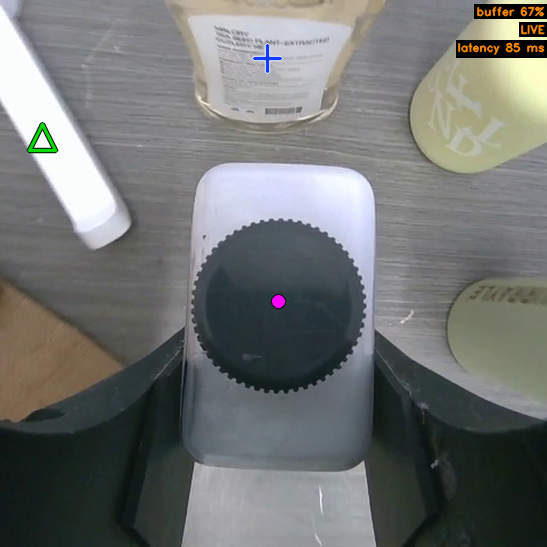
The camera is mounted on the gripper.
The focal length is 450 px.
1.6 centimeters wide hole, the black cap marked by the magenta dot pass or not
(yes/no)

no

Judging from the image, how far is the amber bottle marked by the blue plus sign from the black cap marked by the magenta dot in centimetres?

13.8

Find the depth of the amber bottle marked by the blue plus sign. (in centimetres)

19.5

